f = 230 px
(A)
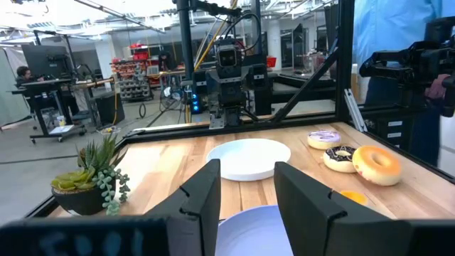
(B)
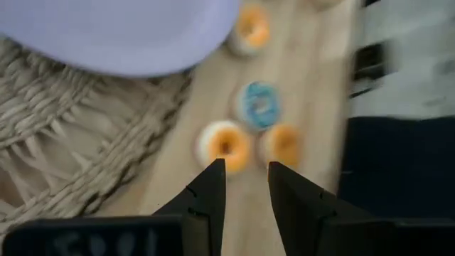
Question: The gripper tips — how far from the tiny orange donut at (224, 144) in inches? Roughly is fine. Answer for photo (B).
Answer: 4 inches

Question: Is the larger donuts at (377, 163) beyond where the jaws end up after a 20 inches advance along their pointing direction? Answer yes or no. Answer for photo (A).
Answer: no

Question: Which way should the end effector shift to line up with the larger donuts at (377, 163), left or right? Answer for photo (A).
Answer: right

